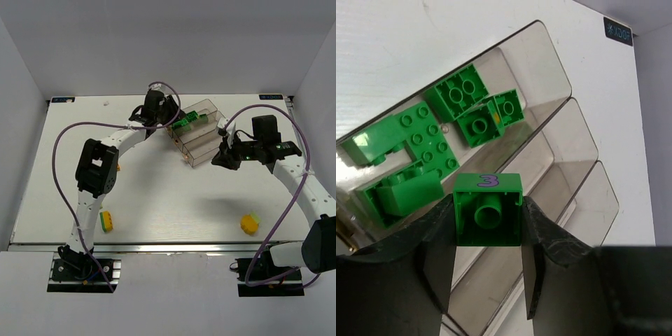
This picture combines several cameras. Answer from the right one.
camera range to the dark green brick at pixel (489, 208) ... 138 mm.
